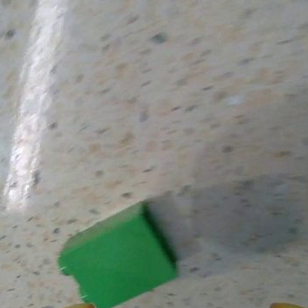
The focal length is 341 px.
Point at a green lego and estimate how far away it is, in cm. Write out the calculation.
Location: (120, 255)
Edge pixels: (98, 222), (135, 296)
Span in the image = √((135 − 98)² + (296 − 222)²) = 83 px
Real span ≈ 3.4 cm
Depth = focal length × real span ÷ span in the image = 341 × 3.4 ÷ 83 = 14.0 cm
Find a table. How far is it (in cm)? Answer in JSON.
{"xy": [28, 113], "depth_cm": 13.0}
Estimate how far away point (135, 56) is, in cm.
12.5
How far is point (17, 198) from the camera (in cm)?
14.2
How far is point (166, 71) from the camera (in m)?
0.127
